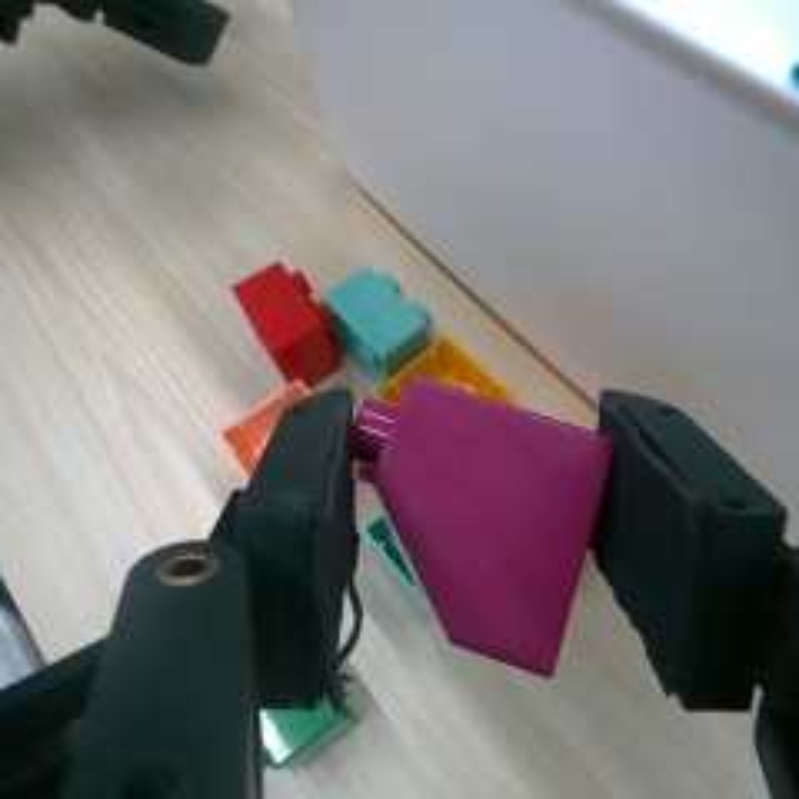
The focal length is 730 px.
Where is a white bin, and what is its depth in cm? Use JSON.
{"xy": [774, 251], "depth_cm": 12.6}
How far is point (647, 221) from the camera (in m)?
0.148
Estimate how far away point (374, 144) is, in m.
0.241
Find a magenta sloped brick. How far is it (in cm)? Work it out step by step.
Position in the image: (491, 507)
Endpoints: (436, 611), (495, 403)
Size in pixels = sqrt((495 - 436)^2 + (611 - 403)^2) = 216 px
Physical size ≈ 2.7 cm
Distance = focal length * physical size / size in pixels = 730 * 2.7 / 216 = 9.1 cm
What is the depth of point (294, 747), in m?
0.178
